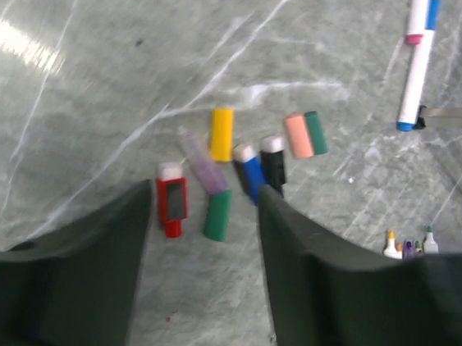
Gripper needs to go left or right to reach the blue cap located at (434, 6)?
Right

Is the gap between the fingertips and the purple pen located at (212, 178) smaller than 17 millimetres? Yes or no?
No

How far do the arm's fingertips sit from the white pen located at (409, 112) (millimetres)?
228 millimetres

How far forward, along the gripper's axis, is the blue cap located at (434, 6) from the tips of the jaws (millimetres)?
201 millimetres

